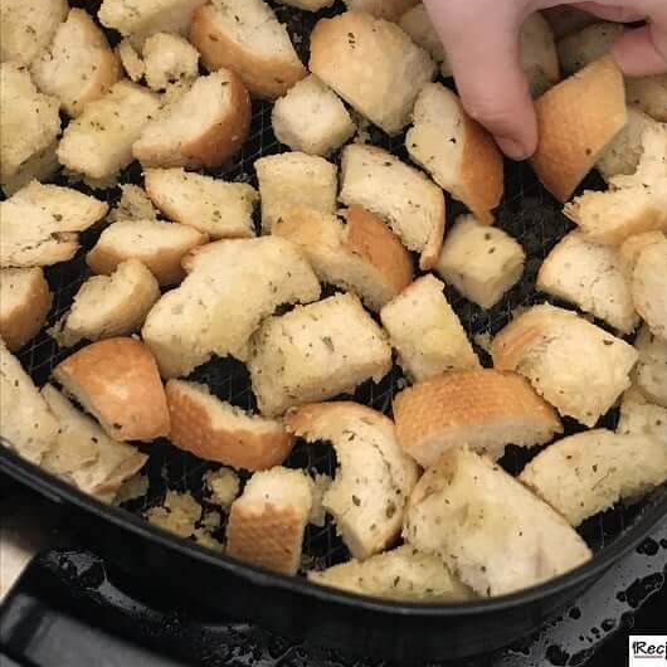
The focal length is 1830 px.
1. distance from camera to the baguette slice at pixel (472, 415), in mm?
387 millimetres
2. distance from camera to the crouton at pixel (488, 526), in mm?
377 millimetres
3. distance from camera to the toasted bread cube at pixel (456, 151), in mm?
420 millimetres
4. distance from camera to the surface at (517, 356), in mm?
404 millimetres
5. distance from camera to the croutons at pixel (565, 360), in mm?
399 millimetres
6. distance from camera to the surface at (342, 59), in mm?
429 millimetres
